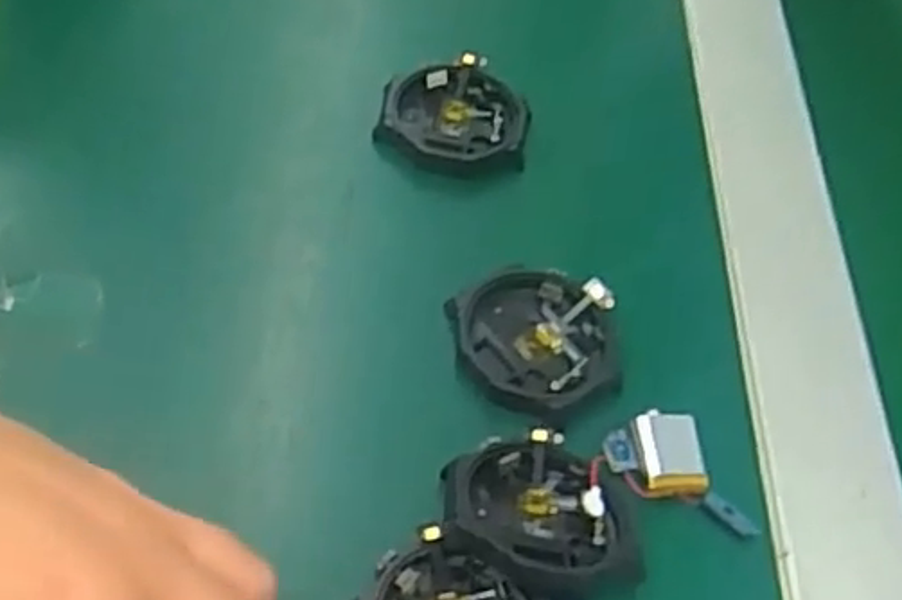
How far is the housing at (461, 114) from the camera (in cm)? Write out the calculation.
Endpoints: (375, 123), (530, 123)
Physical span: about 5.7 cm
Span in pixels = 530 - 375 = 155 px
Focal length: about 1020 px
Distance = focal length * physical span / span in pixels = 1020 * 5.7 / 155 = 37.5 cm
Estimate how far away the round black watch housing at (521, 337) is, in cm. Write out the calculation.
Endpoints: (455, 349), (618, 349)
Physical span: about 5.1 cm
Span in pixels = 618 - 455 = 163 px
Distance = focal length * physical span / span in pixels = 1020 * 5.1 / 163 = 31.9 cm
